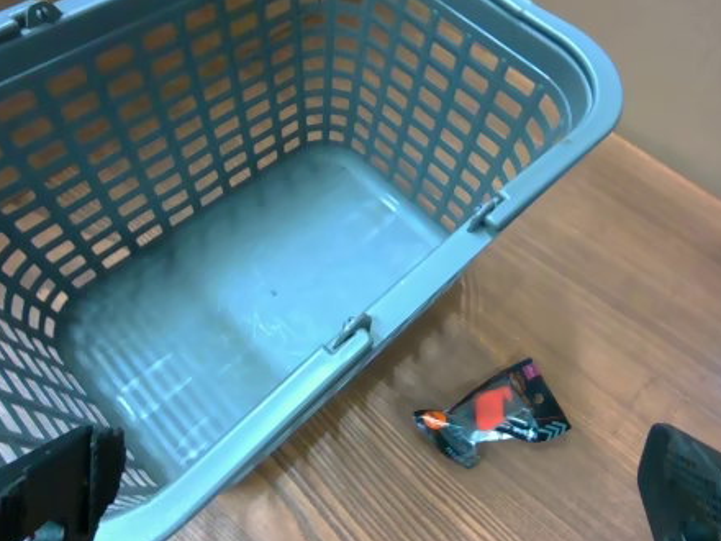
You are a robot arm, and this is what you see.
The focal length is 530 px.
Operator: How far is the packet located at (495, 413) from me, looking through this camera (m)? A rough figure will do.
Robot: 0.48
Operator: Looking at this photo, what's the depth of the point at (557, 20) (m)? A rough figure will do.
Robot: 0.36
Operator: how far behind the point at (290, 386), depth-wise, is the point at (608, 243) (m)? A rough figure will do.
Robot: 0.39
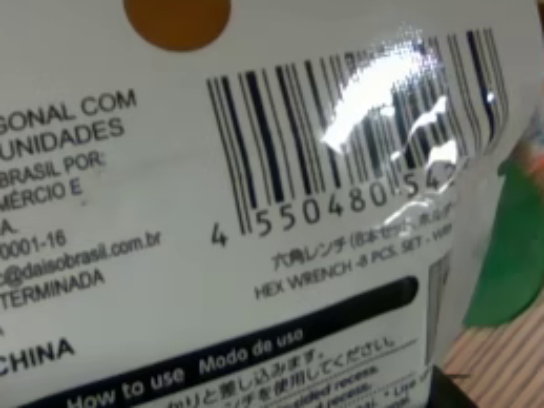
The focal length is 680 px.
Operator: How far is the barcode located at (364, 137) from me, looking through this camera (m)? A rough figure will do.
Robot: 0.07
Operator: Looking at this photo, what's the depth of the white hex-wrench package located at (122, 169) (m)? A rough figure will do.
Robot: 0.06
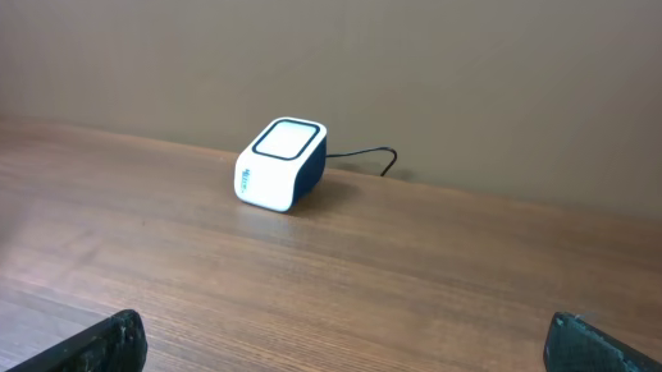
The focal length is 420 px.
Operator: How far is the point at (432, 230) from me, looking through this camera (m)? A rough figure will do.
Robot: 0.50
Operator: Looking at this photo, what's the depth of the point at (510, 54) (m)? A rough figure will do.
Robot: 0.53
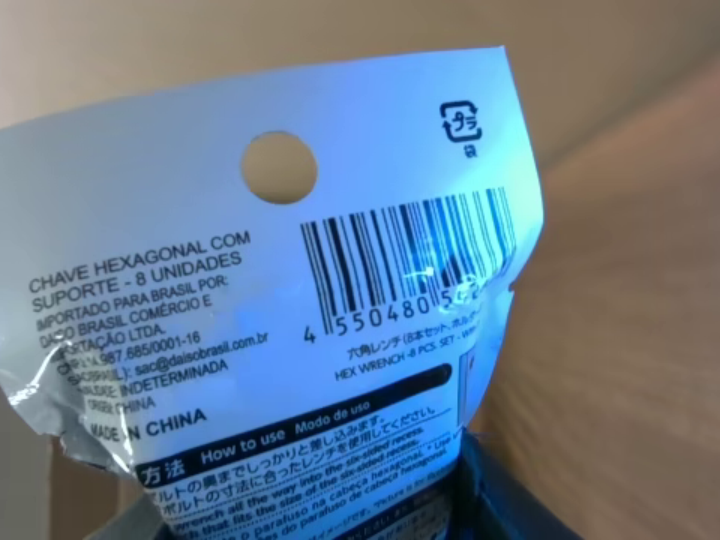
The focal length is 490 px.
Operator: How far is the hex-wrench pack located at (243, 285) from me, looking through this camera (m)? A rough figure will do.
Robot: 0.06
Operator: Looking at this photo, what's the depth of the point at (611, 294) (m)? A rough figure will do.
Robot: 0.32
